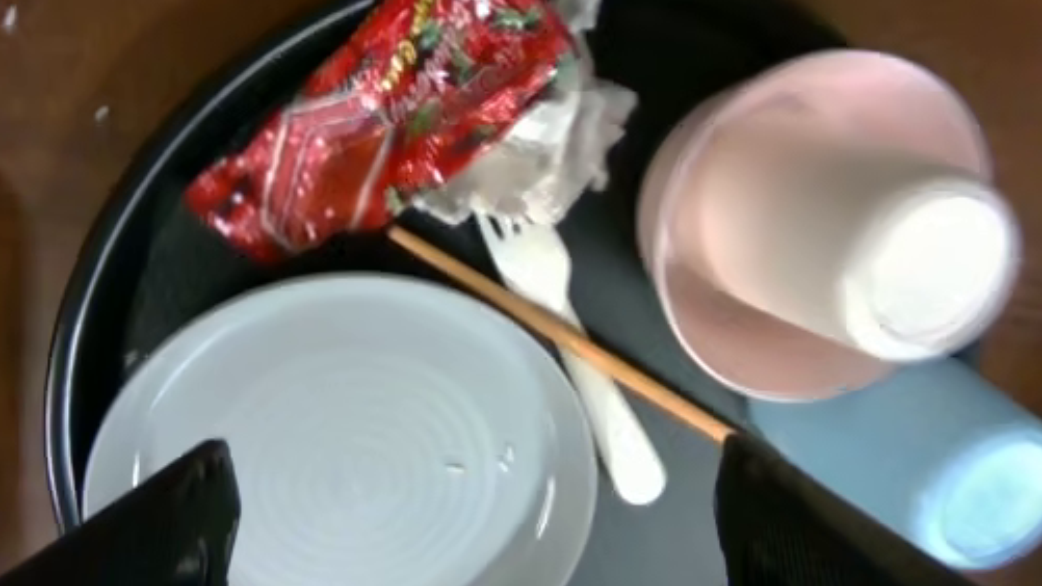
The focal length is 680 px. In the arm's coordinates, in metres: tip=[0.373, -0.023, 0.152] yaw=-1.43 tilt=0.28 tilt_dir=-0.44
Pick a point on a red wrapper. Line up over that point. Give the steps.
Red wrapper: pixel (427, 86)
Going straight down, the gripper lands at: (415, 235)
Gap right in the image ≈ 0.003 m
Gap up in the image ≈ 0.052 m
Image right, in the arm's axes = (cos(yaw), sin(yaw)) = (cos(-1.43), sin(-1.43)) = (0.140, -0.990)
Image up, in the arm's axes = (-sin(yaw), cos(yaw)) = (0.990, 0.140)
Move = gap right × image right + gap up × image up = 0.003 × (0.140, -0.990) + 0.052 × (0.990, 0.140) = (0.052, 0.004) m
New position = tip + move = (0.373, -0.023) + (0.052, 0.004) = (0.425, -0.019) m
Distance to move = √(0.052² + 0.004²) = 0.052 m
Lined up to begin with (within 0.02 m)? 0.052 ≥ 0.02, so no
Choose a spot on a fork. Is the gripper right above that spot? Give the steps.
Fork: pixel (529, 252)
Going straight down, the gripper lands at: (415, 235)
Gap right in the image ≈ 0.042 m
Gap up in the image ≈ -0.009 m
Image right, in the arm's axes = (cos(yaw), sin(yaw)) = (cos(-1.43), sin(-1.43)) = (0.140, -0.990)
Image up, in the arm's axes = (-sin(yaw), cos(yaw)) = (0.990, 0.140)
Move = gap right × image right + gap up × image up = 0.042 × (0.140, -0.990) + (-0.009) × (0.990, 0.140) = (-0.003, -0.043) m
New position = tip + move = (0.373, -0.023) + (-0.003, -0.043) = (0.370, -0.066) m
Distance to move = √((-0.003)² + (-0.043)²) = 0.043 m
Lined up (within 0.02 m)? 0.043 ≥ 0.02, so no
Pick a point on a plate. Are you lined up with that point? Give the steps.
Plate: pixel (389, 408)
Going straight down, the gripper lands at: (415, 235)
Gap right in the image ≈ -0.010 m
Gap up in the image ≈ -0.072 m
Image right, in the arm's axes = (cos(yaw), sin(yaw)) = (cos(-1.43), sin(-1.43)) = (0.140, -0.990)
Image up, in the arm's axes = (-sin(yaw), cos(yaw)) = (0.990, 0.140)
Move = gap right × image right + gap up × image up = -0.010 × (0.140, -0.990) + (-0.072) × (0.990, 0.140) = (-0.073, 0.000) m
New position = tip + move = (0.373, -0.023) + (-0.073, 0.000) = (0.300, -0.023) m
Distance to move = √((-0.073)² + 0.000²) = 0.073 m
Lined up (within 0.02 m)? 0.073 ≥ 0.02, so no
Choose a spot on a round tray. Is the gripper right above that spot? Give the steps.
Round tray: pixel (695, 28)
Going straight down, the gripper lands at: (415, 235)
Gap right in the image ≈ 0.105 m
Gap up in the image ≈ 0.074 m
Image right, in the arm's axes = (cos(yaw), sin(yaw)) = (cos(-1.43), sin(-1.43)) = (0.140, -0.990)
Image up, in the arm's axes = (-sin(yaw), cos(yaw)) = (0.990, 0.140)
Move = gap right × image right + gap up × image up = 0.105 × (0.140, -0.990) + 0.074 × (0.990, 0.140) = (0.088, -0.094) m
New position = tip + move = (0.373, -0.023) + (0.088, -0.094) = (0.461, -0.117) m
Distance to move = √(0.088² + (-0.094)²) = 0.129 m
Lined up (within 0.02 m)? 0.129 ≥ 0.02, so no
